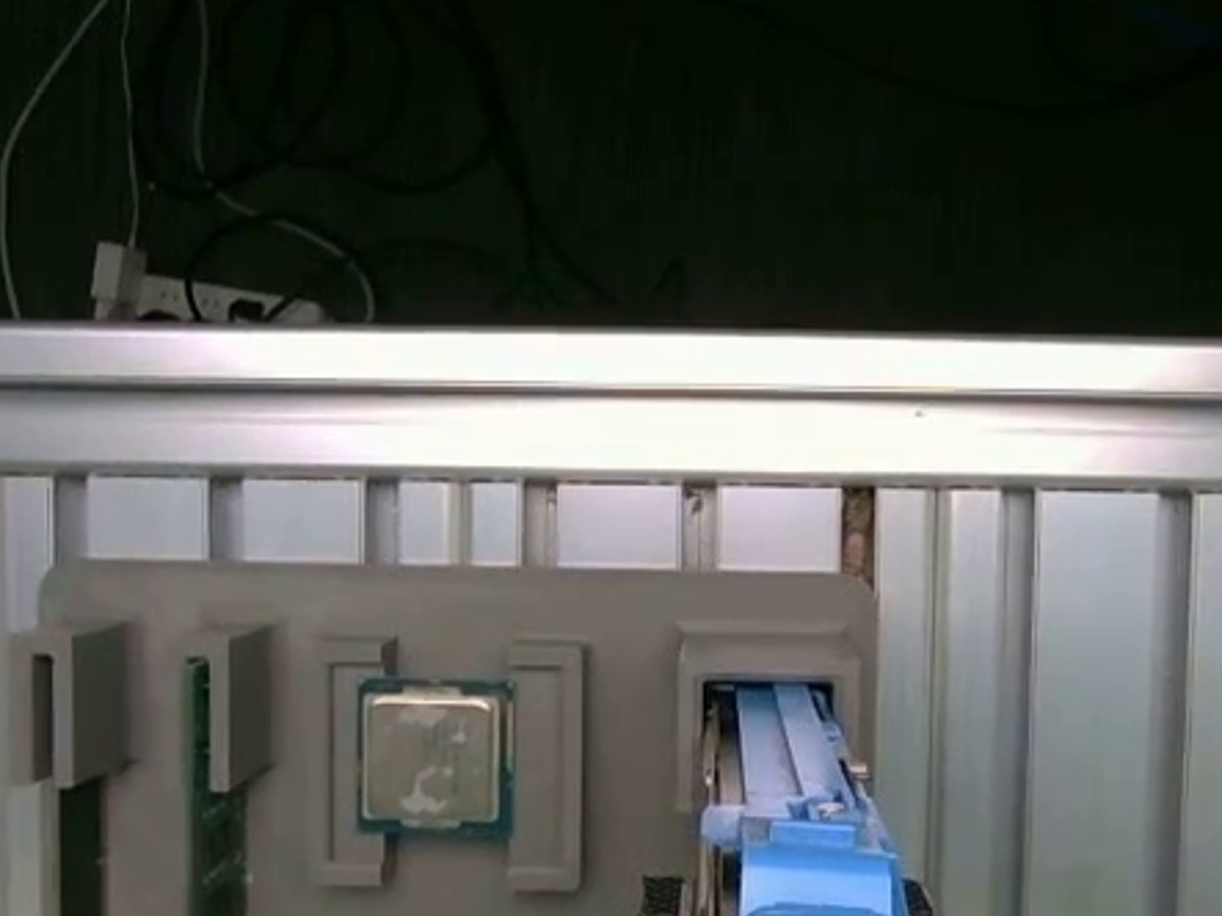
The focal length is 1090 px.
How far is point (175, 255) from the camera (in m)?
1.11
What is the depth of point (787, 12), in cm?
110.0
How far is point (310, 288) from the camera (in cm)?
111.2
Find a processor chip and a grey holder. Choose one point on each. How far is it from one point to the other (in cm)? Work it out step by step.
Processor chip: pixel (434, 757), depth: about 25.7 cm
Grey holder: pixel (627, 613), depth: about 26.7 cm
Difference across the image: about 5.5 cm
Depth difference = 26.7 - 25.7 = 1.0 cm
Straight-line distance = sqrt(difference across the image^2 + depth difference^2) = sqrt(5.5^2 + 1.0^2) = 5.6 cm
